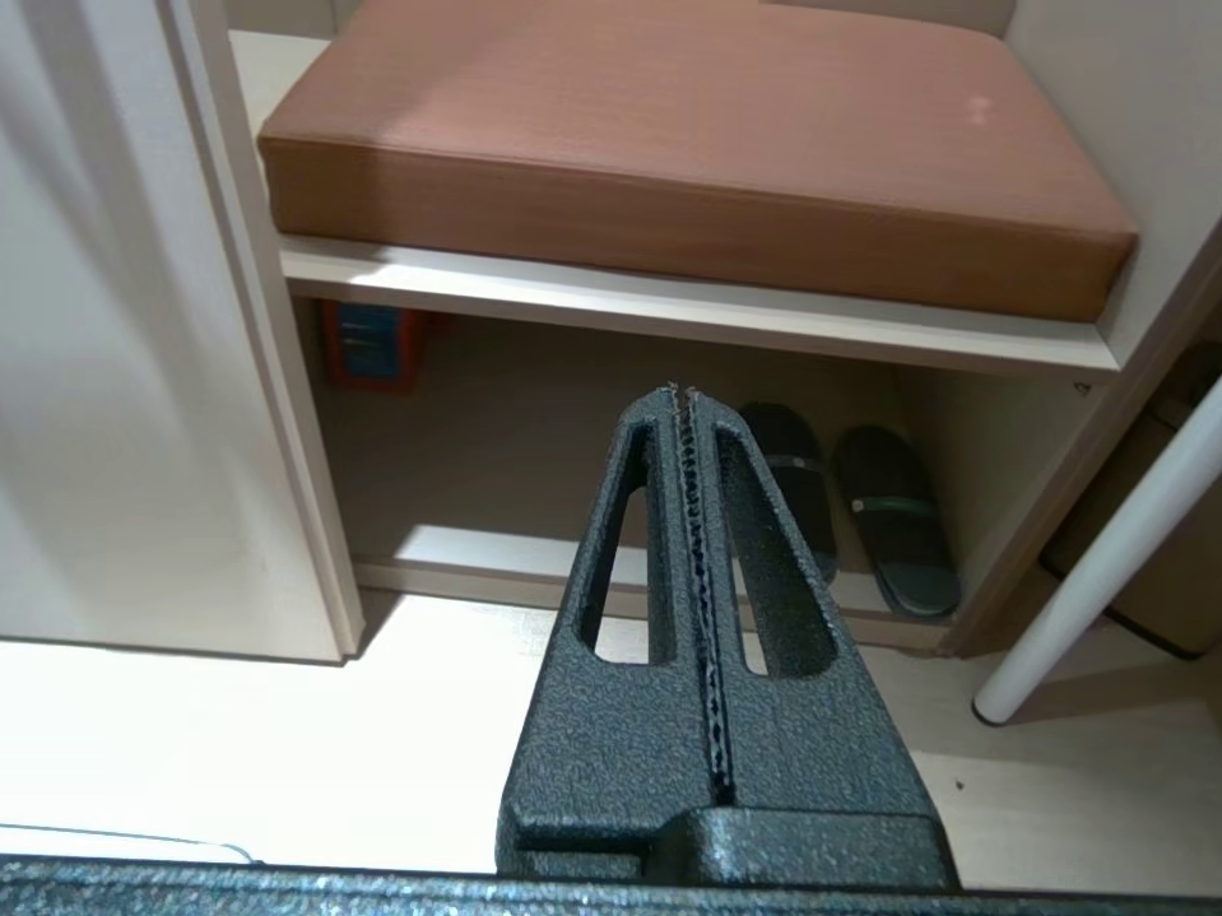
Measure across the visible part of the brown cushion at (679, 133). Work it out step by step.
Physical size ≈ 67.4 cm
Endpoints: (290, 90), (1102, 181)
Size in the image = sqrt((1102 - 290)^2 + (181 - 90)^2) = 817 px
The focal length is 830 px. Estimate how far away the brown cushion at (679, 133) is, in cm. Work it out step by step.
Depth = focal length * physical size / size in the image = 830 * 67.4 / 817 = 68.5 cm
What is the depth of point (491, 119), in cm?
67.0
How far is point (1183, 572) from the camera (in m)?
0.921
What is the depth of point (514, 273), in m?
0.685
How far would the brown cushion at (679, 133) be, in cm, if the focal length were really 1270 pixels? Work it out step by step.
Depth = focal length * physical size / size in the image = 1270 * 67.4 / 817 = 104.8 cm
